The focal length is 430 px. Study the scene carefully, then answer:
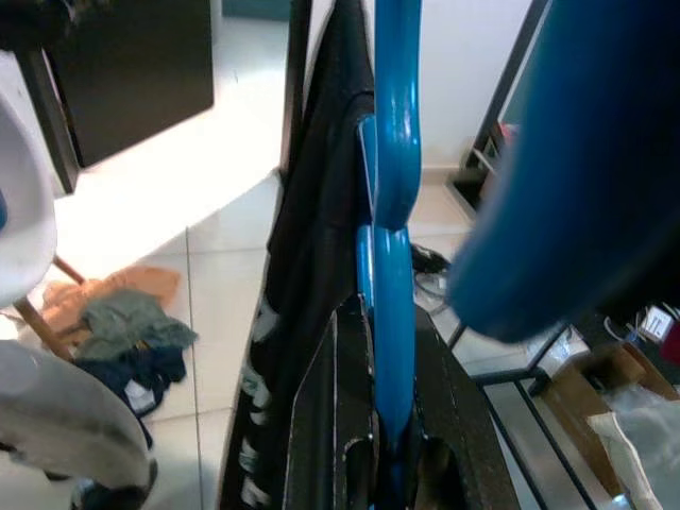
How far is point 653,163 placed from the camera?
0.073m

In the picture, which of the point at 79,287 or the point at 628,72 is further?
the point at 79,287

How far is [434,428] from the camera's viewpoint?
0.214 feet

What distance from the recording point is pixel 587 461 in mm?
1001

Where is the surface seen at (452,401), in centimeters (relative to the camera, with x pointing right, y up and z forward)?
(1.8, -2.5, 7.0)

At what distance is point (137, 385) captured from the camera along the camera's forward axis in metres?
1.033

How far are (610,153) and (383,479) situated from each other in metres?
0.067

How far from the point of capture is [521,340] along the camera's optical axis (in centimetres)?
10.0

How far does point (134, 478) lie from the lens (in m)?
0.641

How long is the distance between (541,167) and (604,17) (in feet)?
0.086

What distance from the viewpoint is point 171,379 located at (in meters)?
1.078

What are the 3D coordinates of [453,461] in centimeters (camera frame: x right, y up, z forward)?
(1.6, -3.1, 6.3)

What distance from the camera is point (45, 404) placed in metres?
0.426

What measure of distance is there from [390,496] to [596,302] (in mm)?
54

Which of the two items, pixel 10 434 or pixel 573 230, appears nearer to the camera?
pixel 573 230

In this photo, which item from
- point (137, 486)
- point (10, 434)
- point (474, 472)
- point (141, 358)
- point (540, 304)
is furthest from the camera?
point (141, 358)
